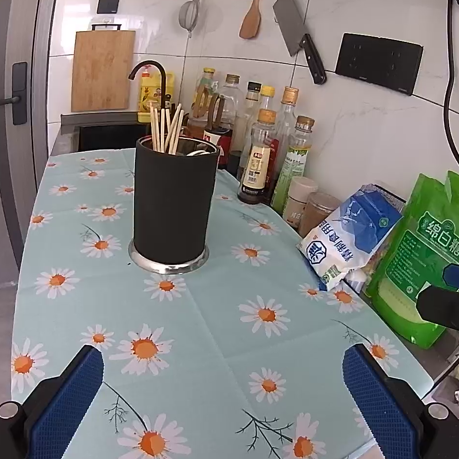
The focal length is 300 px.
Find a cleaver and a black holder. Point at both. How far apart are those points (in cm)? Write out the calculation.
Cleaver: pixel (295, 34), depth ≈ 49.9 cm
Black holder: pixel (173, 185), depth ≈ 33.5 cm
Gap in the image plane ≈ 46.0 cm
Depth gap = 49.9 - 33.5 = 16.4 cm
Distance = √(gap in the image plane² + depth gap²) = √(46.0² + 16.4²) = 48.8 cm
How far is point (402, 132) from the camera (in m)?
0.373
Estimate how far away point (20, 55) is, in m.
0.780
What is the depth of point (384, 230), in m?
0.384
